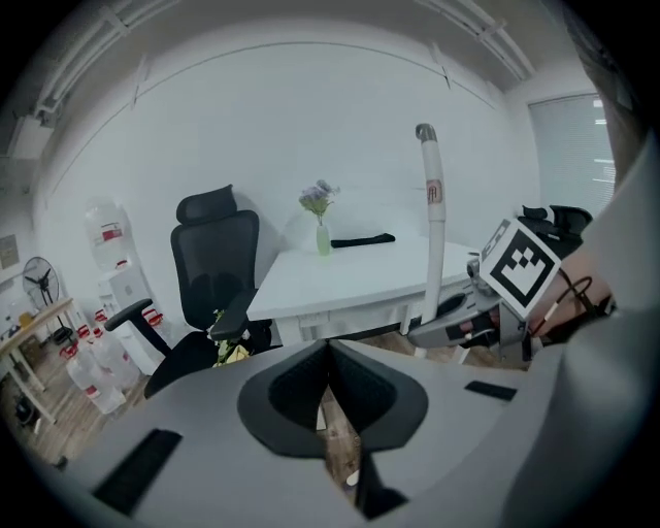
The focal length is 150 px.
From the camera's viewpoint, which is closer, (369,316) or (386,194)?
(386,194)

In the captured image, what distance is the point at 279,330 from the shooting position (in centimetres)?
33.2

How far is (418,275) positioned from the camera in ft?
1.223

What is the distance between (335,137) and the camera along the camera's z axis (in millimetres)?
711

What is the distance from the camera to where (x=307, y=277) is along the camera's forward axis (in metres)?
0.442

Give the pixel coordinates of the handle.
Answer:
(434, 229)

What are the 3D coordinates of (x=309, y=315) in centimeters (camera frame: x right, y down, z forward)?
(-4.0, 11.4, 33.2)

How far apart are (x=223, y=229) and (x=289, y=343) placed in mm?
623

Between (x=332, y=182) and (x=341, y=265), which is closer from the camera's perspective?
(x=341, y=265)

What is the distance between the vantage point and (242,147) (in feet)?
2.129

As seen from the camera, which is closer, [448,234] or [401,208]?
[401,208]

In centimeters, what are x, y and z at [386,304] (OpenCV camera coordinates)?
(14.1, 10.0, 35.8)

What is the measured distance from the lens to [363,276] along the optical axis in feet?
1.342

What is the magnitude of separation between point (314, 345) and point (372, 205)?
2.946ft

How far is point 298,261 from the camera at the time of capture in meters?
0.621

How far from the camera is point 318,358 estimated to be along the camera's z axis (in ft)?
0.297

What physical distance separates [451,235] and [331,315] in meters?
1.204

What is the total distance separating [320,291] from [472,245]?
1.512 m
